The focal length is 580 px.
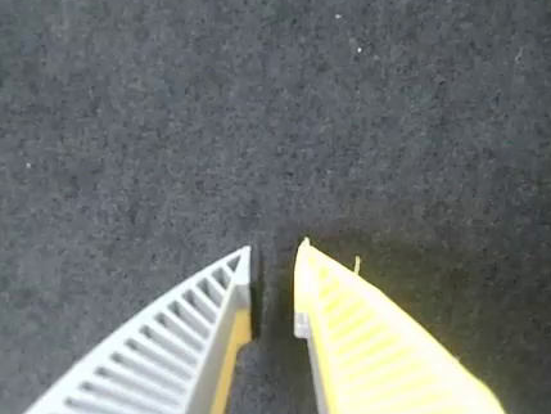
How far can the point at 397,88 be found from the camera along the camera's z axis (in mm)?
133

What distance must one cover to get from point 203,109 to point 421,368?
0.255 feet

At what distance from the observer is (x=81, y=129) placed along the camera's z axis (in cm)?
14.2

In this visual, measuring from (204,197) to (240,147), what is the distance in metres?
0.015

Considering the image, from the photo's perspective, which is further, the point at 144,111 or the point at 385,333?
the point at 144,111

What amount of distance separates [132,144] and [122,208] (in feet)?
0.051

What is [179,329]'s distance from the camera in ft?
0.329

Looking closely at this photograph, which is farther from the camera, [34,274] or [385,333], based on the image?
[34,274]

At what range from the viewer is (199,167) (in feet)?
0.453

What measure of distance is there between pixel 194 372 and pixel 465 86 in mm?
86

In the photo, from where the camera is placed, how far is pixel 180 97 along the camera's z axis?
0.455 feet

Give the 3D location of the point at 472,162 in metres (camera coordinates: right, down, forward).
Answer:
(0.044, -0.010, 0.131)

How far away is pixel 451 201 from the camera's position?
5.16 inches

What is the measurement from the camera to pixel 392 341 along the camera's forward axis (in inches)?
3.85

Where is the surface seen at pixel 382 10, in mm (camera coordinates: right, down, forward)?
(25, -45, 133)

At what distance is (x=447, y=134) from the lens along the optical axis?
0.430 ft

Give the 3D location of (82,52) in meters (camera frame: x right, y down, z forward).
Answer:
(-0.047, -0.038, 0.142)

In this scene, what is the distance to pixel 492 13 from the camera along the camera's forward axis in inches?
5.12

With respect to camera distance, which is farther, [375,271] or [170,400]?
[375,271]

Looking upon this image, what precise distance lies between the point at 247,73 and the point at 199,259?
0.148ft

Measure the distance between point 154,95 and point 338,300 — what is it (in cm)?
6.7
